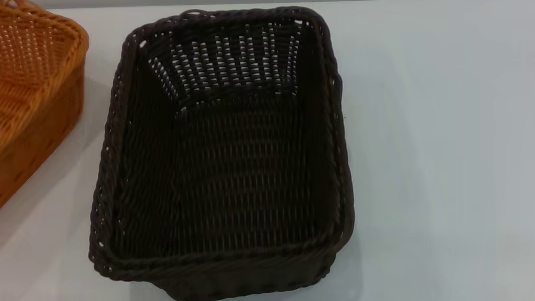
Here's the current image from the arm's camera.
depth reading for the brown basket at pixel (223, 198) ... 56.5 cm
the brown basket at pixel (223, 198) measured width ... 19.2 cm
